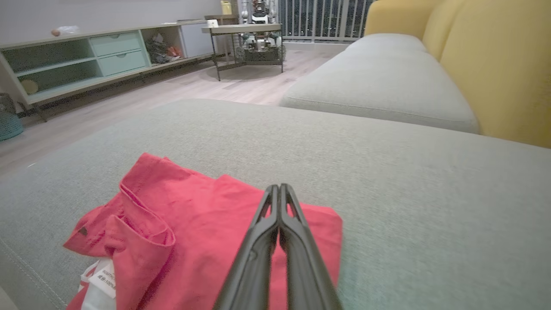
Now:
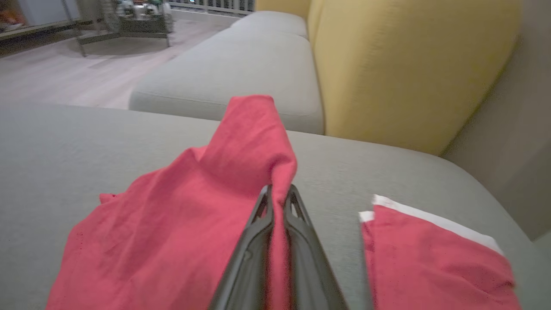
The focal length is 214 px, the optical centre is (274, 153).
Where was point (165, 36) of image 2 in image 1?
[280, 63]
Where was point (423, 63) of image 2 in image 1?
out of view
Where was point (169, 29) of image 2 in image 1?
[282, 58]
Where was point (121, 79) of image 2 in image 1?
[246, 97]
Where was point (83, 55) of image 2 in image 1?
[218, 79]
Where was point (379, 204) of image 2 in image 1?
out of view
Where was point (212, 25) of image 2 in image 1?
[317, 53]
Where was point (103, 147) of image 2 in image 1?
[294, 129]
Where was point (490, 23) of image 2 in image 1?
out of view
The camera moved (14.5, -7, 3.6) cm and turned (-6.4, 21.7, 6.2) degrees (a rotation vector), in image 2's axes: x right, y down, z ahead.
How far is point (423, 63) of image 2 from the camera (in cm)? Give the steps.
Match in image 1: out of view, so can't triangulate
Depth by eye: about 41.7 cm
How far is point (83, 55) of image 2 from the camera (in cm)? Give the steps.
Match in image 1: (218, 79)
Lens distortion: too large to triangulate
Depth by eye: about 163.5 cm
